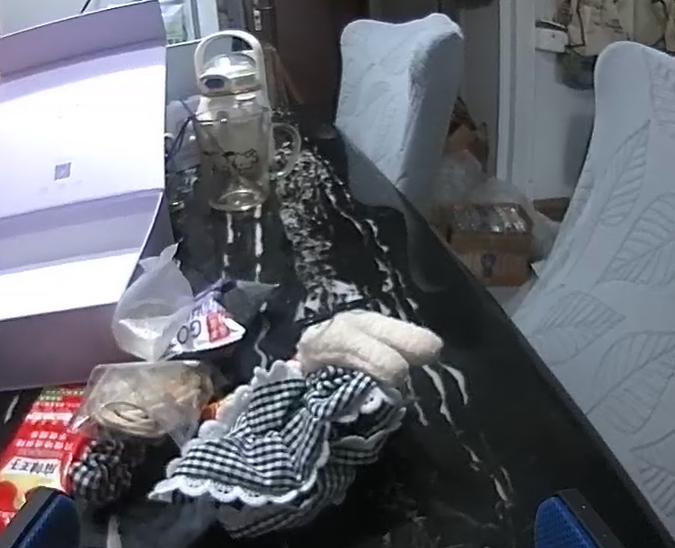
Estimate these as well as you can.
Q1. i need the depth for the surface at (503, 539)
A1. roughly 0.231 m

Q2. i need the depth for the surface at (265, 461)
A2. roughly 0.227 m

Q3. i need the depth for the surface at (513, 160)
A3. roughly 2.156 m

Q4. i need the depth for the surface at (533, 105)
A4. roughly 2.055 m

